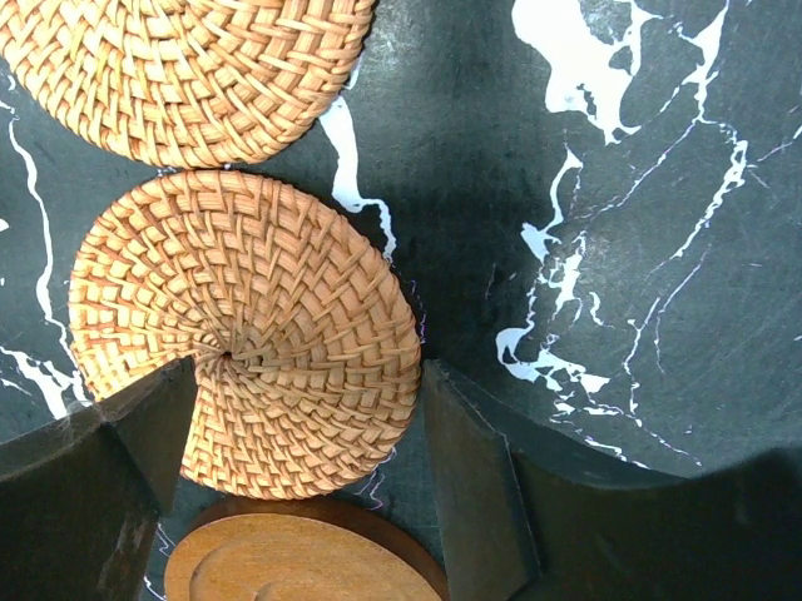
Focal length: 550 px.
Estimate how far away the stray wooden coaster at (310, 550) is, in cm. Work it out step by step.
Physical span ≈ 8.6 cm
Edges: (176, 549), (421, 549)
Span in the image = 421 − 176 = 245 px
Distance from the camera = focal length × physical span ÷ span in the image = 550 × 8.6 ÷ 245 = 19.3 cm
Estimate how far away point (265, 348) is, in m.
0.15
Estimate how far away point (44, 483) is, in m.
0.07
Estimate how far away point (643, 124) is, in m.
0.12
